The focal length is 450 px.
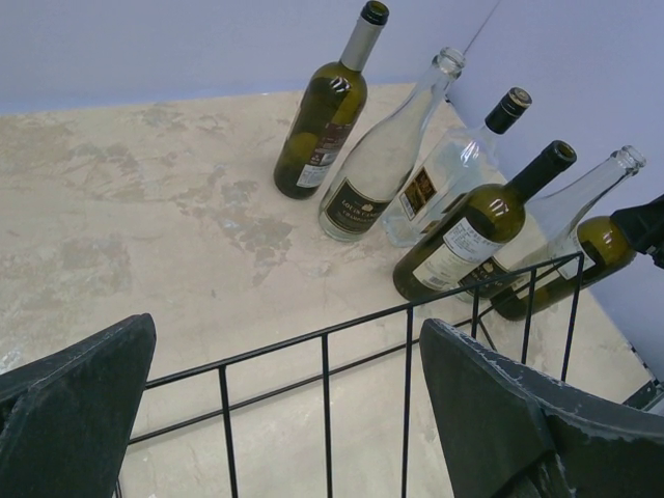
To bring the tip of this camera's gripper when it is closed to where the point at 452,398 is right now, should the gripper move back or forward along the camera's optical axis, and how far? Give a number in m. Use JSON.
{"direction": "back", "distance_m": 0.028}

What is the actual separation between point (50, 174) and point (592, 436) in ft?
2.091

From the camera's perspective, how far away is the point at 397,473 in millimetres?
524

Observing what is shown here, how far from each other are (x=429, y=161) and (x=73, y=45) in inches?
19.06

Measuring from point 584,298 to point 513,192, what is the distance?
425mm

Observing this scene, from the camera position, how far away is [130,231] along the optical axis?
55.0cm

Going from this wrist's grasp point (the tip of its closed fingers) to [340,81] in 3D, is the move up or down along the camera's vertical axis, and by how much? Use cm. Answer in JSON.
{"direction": "up", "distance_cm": 22.1}

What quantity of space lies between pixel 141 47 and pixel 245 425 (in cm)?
51.6

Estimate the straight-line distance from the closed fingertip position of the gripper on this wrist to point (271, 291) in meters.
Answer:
0.441

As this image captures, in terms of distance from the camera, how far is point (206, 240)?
585mm

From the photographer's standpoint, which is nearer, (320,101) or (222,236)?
(320,101)

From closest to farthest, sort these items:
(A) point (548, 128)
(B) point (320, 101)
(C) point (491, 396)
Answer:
(C) point (491, 396)
(B) point (320, 101)
(A) point (548, 128)

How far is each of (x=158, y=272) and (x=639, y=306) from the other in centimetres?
79.9

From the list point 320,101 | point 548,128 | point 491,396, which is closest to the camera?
point 491,396

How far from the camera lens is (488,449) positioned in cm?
9.8

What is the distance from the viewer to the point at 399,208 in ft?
2.200

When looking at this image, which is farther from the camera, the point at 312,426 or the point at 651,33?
the point at 651,33

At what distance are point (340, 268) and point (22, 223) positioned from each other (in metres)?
0.406

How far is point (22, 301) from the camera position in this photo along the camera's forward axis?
0.463 m

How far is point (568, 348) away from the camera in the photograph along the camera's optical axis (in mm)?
713

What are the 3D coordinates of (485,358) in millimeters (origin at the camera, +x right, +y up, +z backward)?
(35, -25, -106)

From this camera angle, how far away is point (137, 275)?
1.725 feet

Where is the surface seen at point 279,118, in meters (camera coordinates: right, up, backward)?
(-0.090, 0.221, -0.755)

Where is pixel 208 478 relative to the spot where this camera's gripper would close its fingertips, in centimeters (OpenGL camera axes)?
(-11.1, -20.9, -29.9)

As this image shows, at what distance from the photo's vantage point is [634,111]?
29.32 inches

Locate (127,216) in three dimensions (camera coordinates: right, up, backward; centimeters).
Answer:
(-26.3, 4.2, -56.0)

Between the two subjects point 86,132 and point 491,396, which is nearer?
point 491,396
